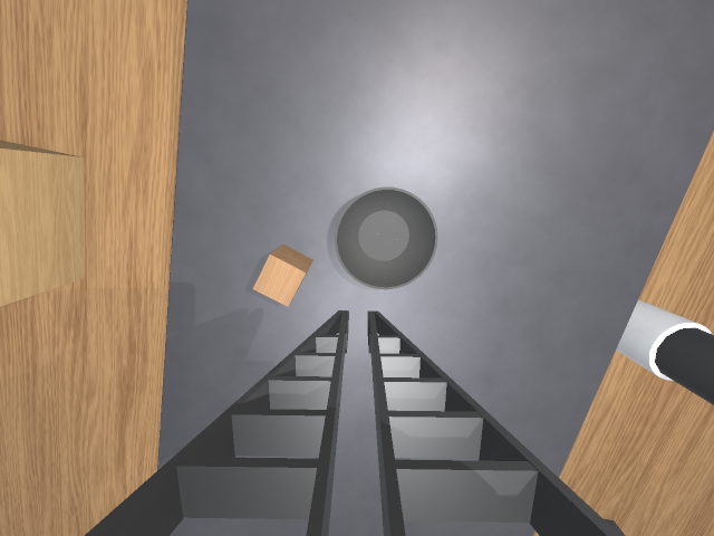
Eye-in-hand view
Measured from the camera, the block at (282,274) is 14.3 in away.
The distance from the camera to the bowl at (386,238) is 16.4 in.
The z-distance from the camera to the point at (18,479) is 63.9 in.
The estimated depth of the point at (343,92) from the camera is 14.9 in.
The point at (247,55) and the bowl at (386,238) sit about 10.6 in from each other.
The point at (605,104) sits 15.1 in from the camera.
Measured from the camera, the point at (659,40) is 14.4 in away.
